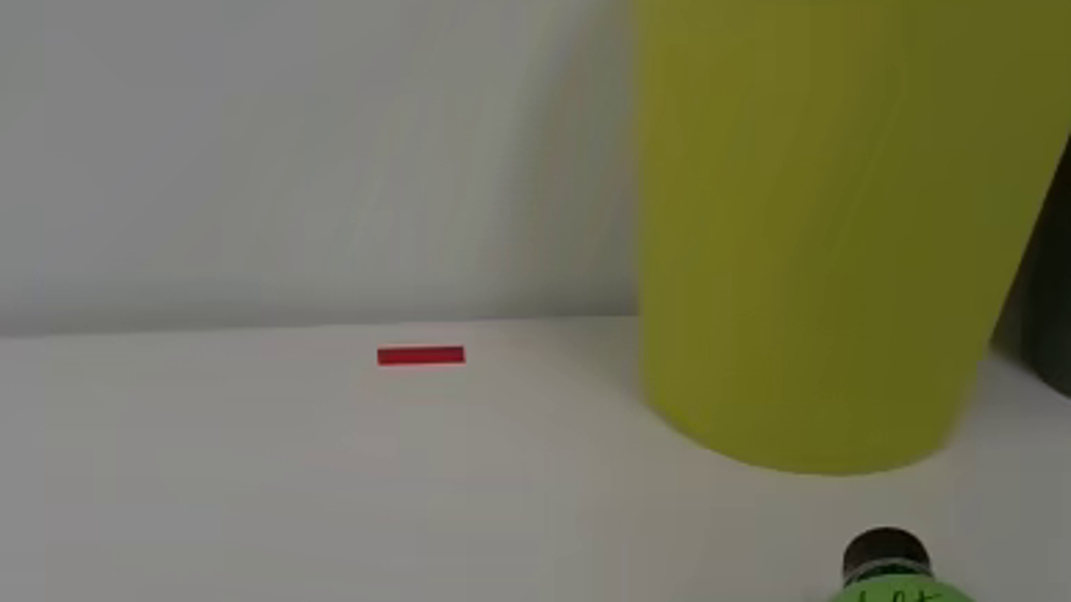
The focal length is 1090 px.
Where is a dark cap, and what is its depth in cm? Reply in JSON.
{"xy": [872, 550], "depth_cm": 38.0}
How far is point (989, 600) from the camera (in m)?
0.42
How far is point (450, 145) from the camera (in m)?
0.56
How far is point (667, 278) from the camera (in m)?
0.48
